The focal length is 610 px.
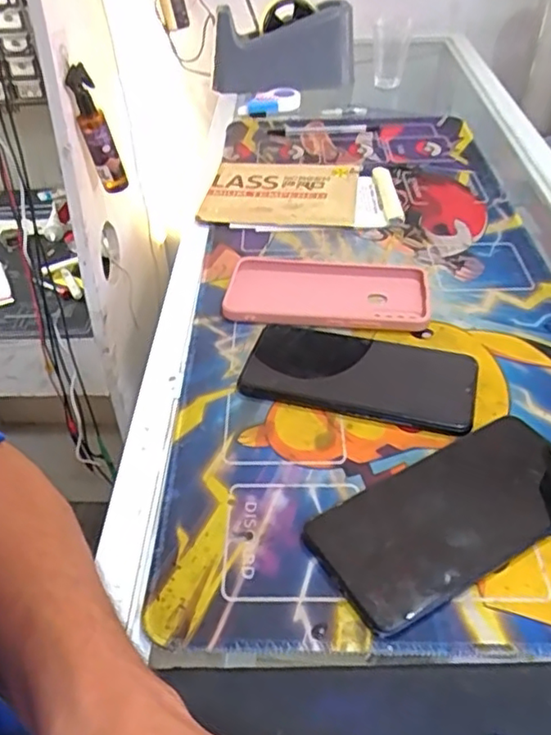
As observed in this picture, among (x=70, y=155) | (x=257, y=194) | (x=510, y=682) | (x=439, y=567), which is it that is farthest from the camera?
(x=70, y=155)

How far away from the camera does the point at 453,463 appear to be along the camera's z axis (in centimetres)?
36.8

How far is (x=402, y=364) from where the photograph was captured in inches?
16.91

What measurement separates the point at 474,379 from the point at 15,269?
865mm

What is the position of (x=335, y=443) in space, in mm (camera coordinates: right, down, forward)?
(38, 49, 392)

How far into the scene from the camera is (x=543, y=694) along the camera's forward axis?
0.280m

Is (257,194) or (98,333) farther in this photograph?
(98,333)

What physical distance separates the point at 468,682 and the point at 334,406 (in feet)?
0.599

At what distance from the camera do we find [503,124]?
73.8 centimetres

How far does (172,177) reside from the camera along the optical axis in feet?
3.868

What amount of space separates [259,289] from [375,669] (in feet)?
1.019

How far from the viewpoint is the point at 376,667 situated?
28.7cm

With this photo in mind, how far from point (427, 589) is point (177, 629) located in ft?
0.420

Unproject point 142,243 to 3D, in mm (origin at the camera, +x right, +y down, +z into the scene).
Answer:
(-242, -225, 1120)

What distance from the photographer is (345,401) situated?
16.16 inches

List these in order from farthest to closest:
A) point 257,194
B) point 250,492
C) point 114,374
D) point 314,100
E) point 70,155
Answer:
1. point 114,374
2. point 314,100
3. point 70,155
4. point 257,194
5. point 250,492

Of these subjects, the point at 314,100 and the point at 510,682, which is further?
the point at 314,100

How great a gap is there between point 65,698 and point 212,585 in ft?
0.426

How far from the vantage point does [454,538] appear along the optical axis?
1.085 ft

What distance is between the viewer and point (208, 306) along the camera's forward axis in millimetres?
505

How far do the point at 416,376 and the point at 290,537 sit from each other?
14.7 centimetres

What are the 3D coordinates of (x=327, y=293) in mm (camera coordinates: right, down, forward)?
(42, -60, 506)

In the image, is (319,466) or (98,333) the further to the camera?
(98,333)
